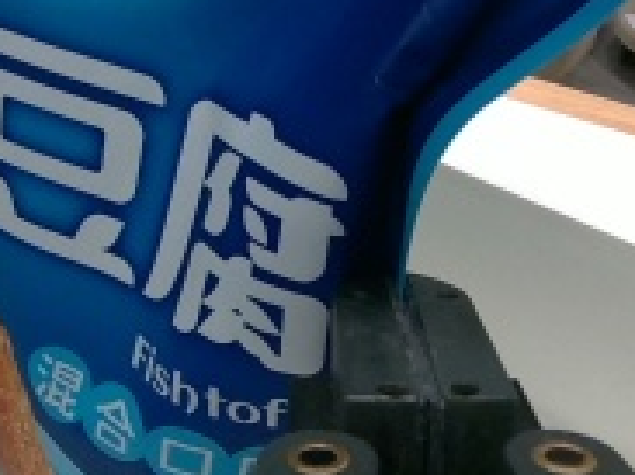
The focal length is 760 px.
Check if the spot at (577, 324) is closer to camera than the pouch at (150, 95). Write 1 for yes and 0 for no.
0
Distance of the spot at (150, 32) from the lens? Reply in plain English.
Seen from the camera, the spot at (150, 32) lies at a depth of 11.4 cm.
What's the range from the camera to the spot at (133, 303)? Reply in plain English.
From where the picture was taken, the spot at (133, 303) is about 13.1 cm away.
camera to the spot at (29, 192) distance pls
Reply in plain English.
The camera's distance to the spot at (29, 192) comes out to 13.1 cm.
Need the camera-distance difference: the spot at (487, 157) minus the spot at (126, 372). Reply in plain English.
Along the depth axis, the spot at (487, 157) lies beyond the spot at (126, 372) by 28.2 cm.
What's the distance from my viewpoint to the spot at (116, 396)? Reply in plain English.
The depth of the spot at (116, 396) is 12.8 cm.
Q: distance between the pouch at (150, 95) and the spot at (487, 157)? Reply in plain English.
Measured point to point, the pouch at (150, 95) and the spot at (487, 157) are 31.2 cm apart.
